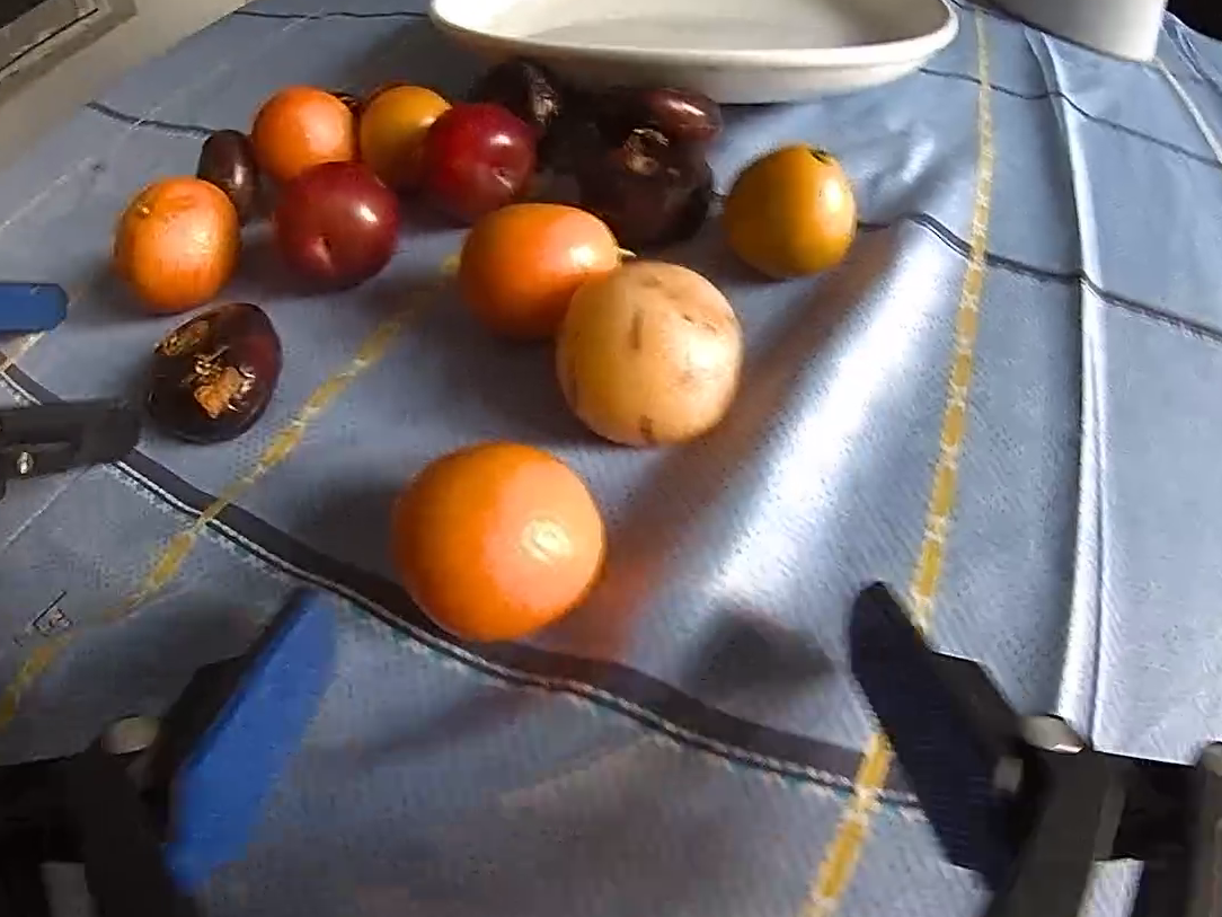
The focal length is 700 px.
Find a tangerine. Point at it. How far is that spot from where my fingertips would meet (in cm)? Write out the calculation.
Where the fingertips would meet: pixel (600, 593), depth ~ 12.9 cm
Tangerine: pixel (498, 531), depth ~ 11.2 cm
Forward = object depth - fingertip depth = 11.2 - 12.9 = -1.7 cm
Right of the fingertips ~ -1.7 cm
Down from the fingertips ~ -1.5 cm
Distance = sqrt(forward**2 + right**2 + down**2) = sqrt((-1.7)**2 + (-1.7)**2 + (-1.5)**2) = 2.8 cm
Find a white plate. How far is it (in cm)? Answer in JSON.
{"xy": [724, 17], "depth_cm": 33.0}
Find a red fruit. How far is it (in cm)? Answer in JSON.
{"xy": [336, 211], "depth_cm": 18.7}
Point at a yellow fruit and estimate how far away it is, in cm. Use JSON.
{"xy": [793, 215], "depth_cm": 17.4}
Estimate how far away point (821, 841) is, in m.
0.10
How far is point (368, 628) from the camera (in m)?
0.13
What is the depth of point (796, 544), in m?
0.13
